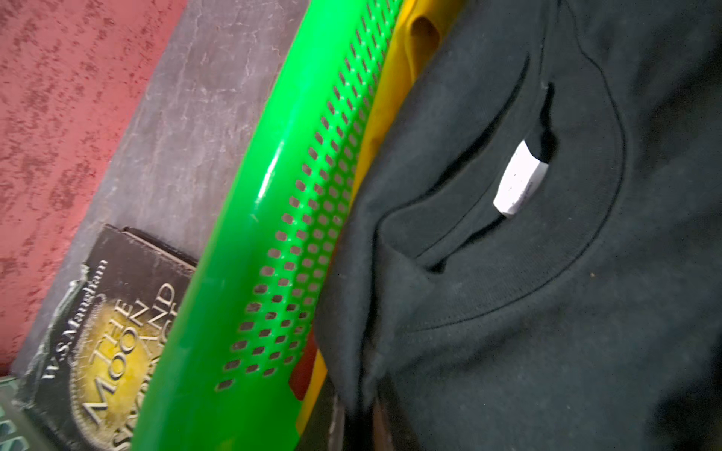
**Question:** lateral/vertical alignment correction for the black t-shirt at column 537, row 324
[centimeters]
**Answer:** right 7.5, up 0.5

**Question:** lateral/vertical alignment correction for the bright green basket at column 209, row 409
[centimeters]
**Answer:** left 5.7, down 1.5

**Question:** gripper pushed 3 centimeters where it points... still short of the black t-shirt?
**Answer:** No

